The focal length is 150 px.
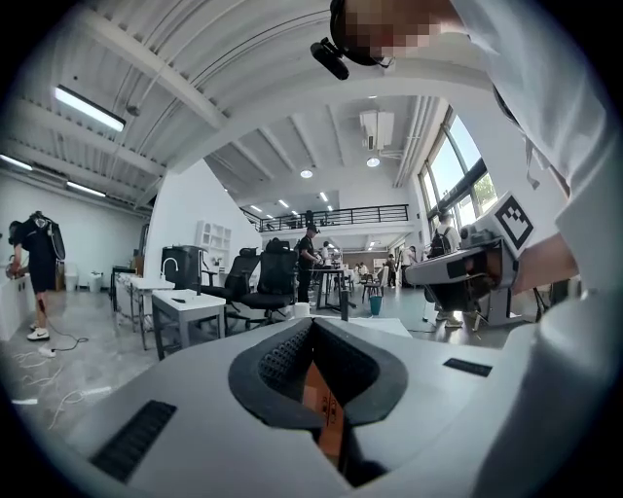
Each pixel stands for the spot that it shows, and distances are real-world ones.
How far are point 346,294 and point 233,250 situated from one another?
446.1 centimetres

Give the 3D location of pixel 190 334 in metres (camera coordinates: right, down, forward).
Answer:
(-1.158, 0.818, 1.033)

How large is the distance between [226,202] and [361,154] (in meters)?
5.975

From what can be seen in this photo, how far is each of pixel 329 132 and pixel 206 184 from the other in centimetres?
486.9

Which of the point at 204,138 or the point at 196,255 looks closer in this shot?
the point at 204,138

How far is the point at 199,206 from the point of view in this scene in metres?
3.200

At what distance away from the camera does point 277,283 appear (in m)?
1.911

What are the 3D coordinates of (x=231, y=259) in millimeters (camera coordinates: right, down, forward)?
(-2547, 347, 4253)

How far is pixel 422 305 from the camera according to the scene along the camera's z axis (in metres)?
2.614

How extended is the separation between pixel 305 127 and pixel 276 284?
5.914 meters

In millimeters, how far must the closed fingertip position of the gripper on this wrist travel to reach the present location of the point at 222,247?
4639

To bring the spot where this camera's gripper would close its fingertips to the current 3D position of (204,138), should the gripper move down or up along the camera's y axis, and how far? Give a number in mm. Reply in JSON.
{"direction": "up", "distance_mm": 1591}

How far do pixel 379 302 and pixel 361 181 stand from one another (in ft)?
20.378

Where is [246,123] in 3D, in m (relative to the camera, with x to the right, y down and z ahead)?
(-0.785, -1.501, 1.351)

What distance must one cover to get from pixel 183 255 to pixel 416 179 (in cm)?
788.0

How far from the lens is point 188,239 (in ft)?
9.639

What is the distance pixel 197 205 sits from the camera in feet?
10.314

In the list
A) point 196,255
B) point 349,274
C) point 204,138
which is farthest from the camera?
point 349,274

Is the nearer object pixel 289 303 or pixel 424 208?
pixel 289 303

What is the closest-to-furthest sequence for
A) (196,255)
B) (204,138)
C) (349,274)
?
(204,138) < (196,255) < (349,274)

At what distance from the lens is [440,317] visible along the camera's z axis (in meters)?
1.696

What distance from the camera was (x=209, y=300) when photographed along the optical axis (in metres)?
1.125

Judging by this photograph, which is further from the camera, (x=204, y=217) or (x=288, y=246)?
(x=204, y=217)

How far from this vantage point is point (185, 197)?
278.1 centimetres

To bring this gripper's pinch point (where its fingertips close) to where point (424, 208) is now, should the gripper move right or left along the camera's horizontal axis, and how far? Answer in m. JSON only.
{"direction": "right", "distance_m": 4.525}

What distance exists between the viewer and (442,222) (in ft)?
5.845

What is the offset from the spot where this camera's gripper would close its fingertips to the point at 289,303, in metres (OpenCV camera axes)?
(-0.256, 0.555, 1.416)
